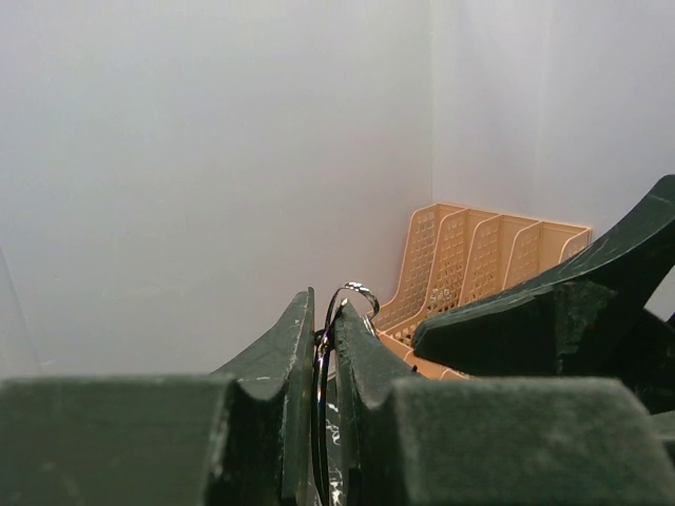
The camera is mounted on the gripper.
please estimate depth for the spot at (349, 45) The spot at (349, 45) sits about 728 millimetres away.
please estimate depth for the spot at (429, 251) The spot at (429, 251) sits about 915 millimetres away.
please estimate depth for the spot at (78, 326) The spot at (78, 326) sits about 564 millimetres away.
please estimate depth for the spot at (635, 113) The spot at (635, 113) sits about 583 millimetres away.
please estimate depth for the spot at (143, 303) The spot at (143, 303) sits about 613 millimetres away.
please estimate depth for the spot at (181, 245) The spot at (181, 245) sits about 632 millimetres away.
